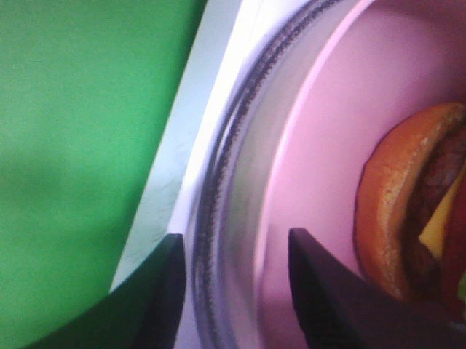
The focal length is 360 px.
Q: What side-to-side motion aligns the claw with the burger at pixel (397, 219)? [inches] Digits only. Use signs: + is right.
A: 3.2
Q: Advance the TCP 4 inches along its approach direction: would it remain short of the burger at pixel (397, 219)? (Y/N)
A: N
